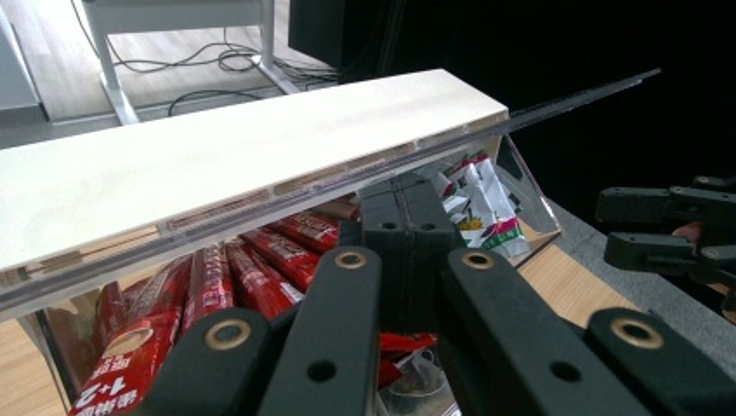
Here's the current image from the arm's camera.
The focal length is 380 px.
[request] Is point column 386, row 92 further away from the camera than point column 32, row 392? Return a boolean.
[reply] false
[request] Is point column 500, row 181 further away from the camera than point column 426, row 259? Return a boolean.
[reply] true
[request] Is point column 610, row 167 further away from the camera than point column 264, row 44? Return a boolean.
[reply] false
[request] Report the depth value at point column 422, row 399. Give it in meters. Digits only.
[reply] 0.279
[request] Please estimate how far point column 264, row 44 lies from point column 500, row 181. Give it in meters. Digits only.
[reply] 1.979
